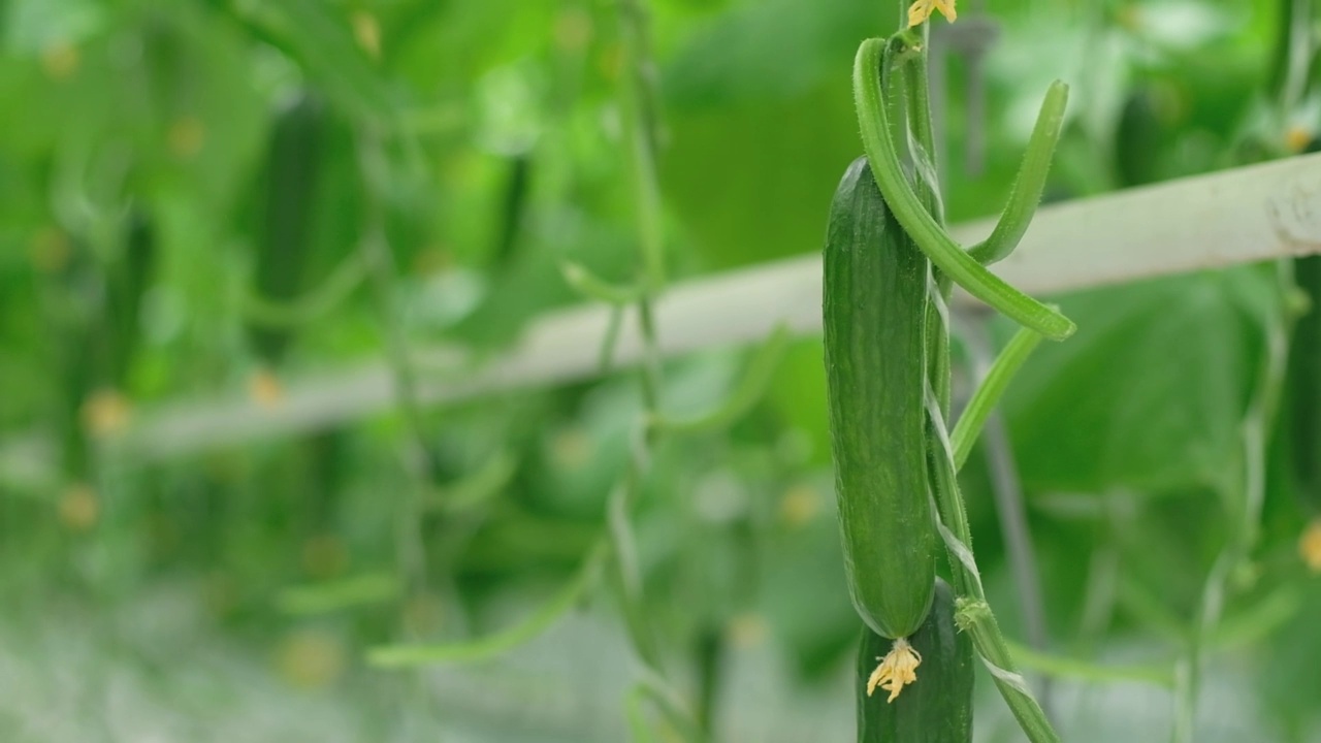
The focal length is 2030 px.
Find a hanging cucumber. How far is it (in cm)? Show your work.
Location: (878, 408)
Edges: (863, 158), (895, 638)
Size in pixels = √((895 − 863)² + (638 − 158)²) = 481 px
Physical size ≈ 15.8 cm
Distance = focal length × physical size / size in pixels = 2030 × 15.8 / 481 = 66.7 cm
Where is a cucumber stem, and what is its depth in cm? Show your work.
Location: (923, 219)
Edges: (854, 60), (1057, 340)
Size in pixels = √((1057 − 854)² + (340 − 60)²) = 346 px
Physical size ≈ 11.2 cm
Distance = focal length × physical size / size in pixels = 2030 × 11.2 / 346 = 65.7 cm
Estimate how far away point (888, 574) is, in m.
0.672
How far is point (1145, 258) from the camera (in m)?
0.807
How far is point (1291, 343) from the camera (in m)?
0.957
